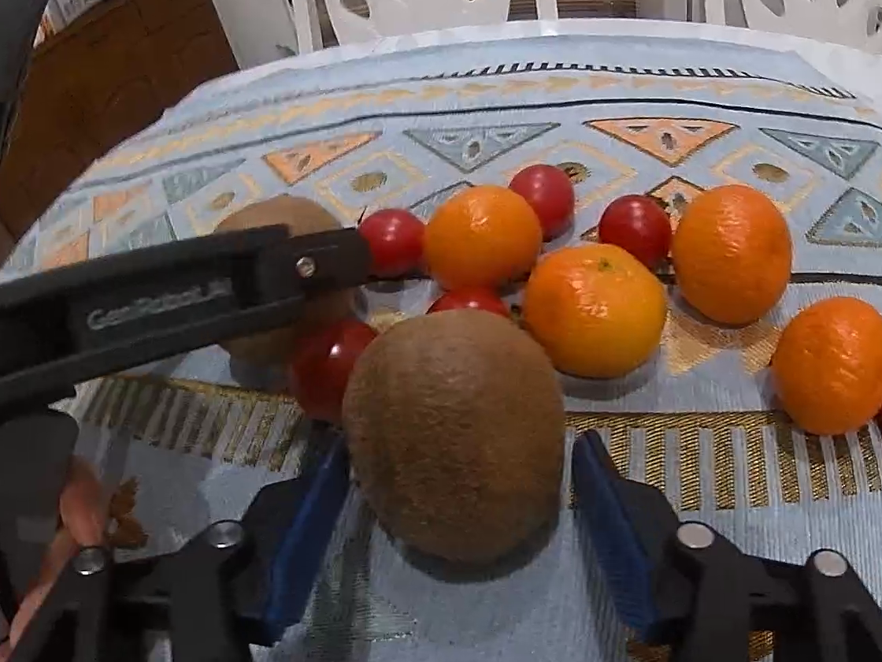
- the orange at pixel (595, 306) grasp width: 43 millimeters
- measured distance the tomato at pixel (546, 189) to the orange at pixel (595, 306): 67 millimeters
